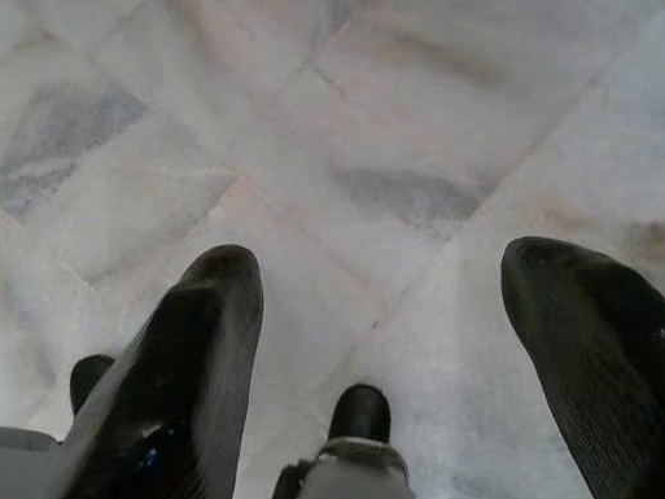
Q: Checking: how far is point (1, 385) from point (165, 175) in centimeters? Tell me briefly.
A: 34.3 cm or so.
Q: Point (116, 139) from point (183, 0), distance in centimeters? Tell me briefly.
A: That's roughly 23.8 cm.
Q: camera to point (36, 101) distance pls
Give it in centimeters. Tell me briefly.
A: I'd estimate 76.2 cm.
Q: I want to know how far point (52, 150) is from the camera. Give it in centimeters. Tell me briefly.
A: The depth is 74.3 cm.
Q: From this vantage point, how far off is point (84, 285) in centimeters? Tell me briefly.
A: 69.8 cm, roughly.
